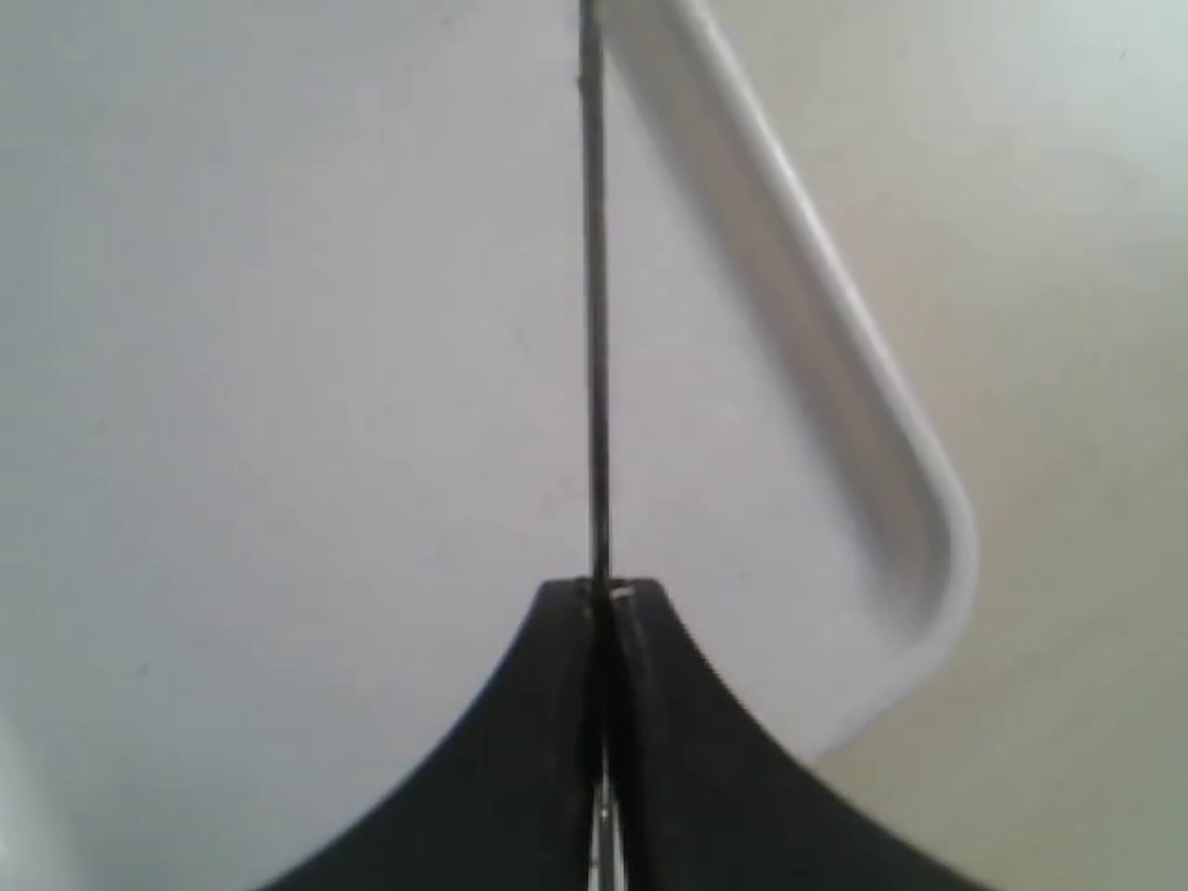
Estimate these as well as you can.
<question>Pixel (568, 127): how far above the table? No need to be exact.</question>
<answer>Its height is 0.00 meters.</answer>
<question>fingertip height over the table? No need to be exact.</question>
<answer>The tips are 0.06 meters up.</answer>
